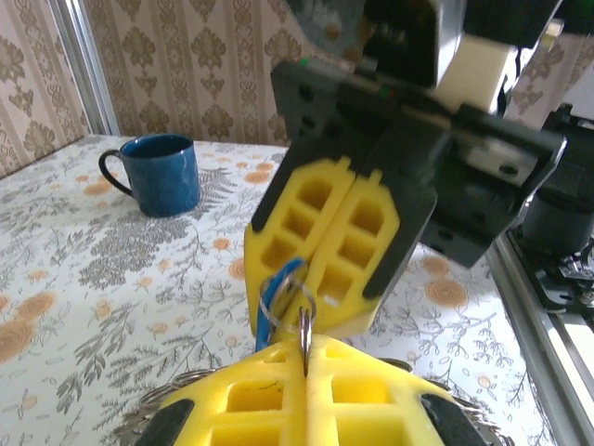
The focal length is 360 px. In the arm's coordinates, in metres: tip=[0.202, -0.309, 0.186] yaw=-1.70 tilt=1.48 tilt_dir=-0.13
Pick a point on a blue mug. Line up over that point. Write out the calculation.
Blue mug: at (160, 162)
Spot straight below the gripper: below the picture
Gap right in the picture ≈ -0.168 m
Gap up in the picture ≈ 0.333 m
Picture right, in the arm's axes = (cos(yaw), sin(yaw)) = (cos(-1.70), sin(-1.70)) = (-0.129, -0.992)
Picture up, in the arm's axes = (-sin(yaw), cos(yaw)) = (0.992, -0.129)
Move = gap right × picture right + gap up × picture up = -0.168 × (-0.129, -0.992) + 0.333 × (0.992, -0.129) = (0.352, 0.124) m
New position = tip + move = (0.202, -0.309) + (0.352, 0.124) = (0.554, -0.185) m
Length of the move = √(0.352² + 0.124²) = 0.373 m
Already lined up (within 0.02 m)? 0.373 ≥ 0.02, so no
